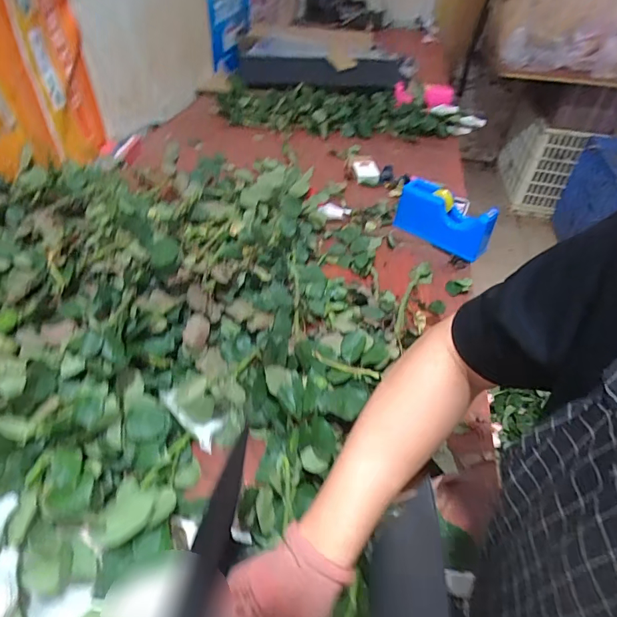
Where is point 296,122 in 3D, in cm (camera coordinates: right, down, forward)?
(-4.2, -62.9, 144.0)

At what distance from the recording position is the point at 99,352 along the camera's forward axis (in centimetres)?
53.3

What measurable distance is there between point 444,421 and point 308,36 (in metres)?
2.660

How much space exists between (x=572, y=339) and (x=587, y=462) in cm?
7.9

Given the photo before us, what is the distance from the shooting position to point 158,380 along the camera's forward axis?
0.568m

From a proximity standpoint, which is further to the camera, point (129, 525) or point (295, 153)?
point (295, 153)

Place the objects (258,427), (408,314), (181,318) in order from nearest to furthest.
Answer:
(258,427) < (181,318) < (408,314)

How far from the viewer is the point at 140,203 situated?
2.528 ft

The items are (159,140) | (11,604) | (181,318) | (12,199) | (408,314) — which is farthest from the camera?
(159,140)

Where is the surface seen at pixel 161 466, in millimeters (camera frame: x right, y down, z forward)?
(-169, 182, 491)

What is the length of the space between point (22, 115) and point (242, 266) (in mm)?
592

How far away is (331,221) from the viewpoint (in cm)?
96.4

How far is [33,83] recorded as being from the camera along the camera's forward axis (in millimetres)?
898

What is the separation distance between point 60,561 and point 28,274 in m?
0.417

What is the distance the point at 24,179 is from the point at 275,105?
980mm

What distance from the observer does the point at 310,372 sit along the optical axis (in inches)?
22.64

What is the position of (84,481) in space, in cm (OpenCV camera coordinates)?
(-21.9, 16.9, 41.6)

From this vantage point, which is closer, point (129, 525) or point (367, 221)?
point (129, 525)

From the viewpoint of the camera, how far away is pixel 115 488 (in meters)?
0.471

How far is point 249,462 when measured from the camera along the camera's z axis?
21.41 inches

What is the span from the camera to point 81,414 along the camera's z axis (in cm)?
47.1

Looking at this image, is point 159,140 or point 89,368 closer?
point 89,368

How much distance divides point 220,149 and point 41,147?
0.570 meters
